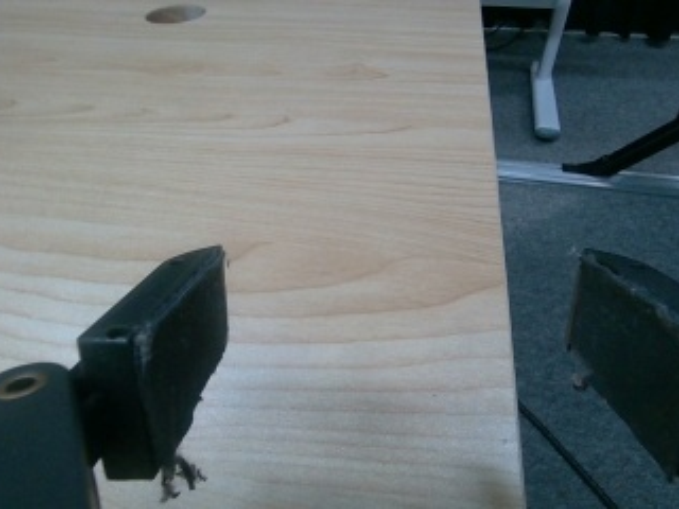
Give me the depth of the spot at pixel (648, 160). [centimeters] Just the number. 115.8
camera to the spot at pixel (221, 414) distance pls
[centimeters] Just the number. 13.4
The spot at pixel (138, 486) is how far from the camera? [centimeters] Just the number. 11.4
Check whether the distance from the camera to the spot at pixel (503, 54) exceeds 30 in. Yes
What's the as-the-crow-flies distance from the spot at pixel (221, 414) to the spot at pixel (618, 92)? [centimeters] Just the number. 169.3
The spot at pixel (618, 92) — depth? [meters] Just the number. 1.436
